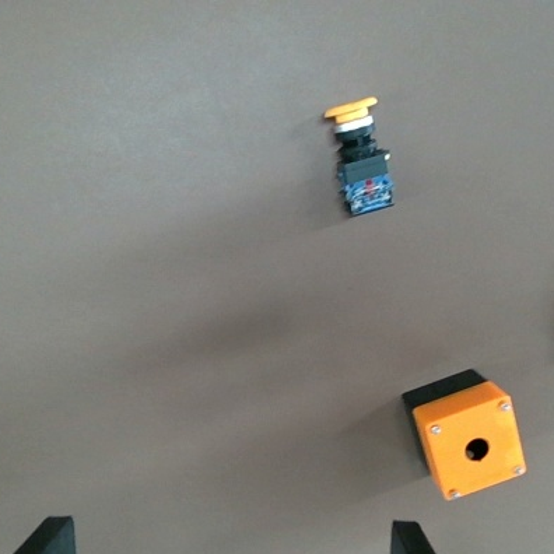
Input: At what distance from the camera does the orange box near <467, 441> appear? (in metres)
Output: 0.442 metres.
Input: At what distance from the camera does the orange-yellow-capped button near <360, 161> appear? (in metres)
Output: 0.398 metres.
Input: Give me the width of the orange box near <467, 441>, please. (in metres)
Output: 0.080 metres.
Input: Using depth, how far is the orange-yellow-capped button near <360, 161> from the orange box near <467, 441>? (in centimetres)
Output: 23.9 centimetres.
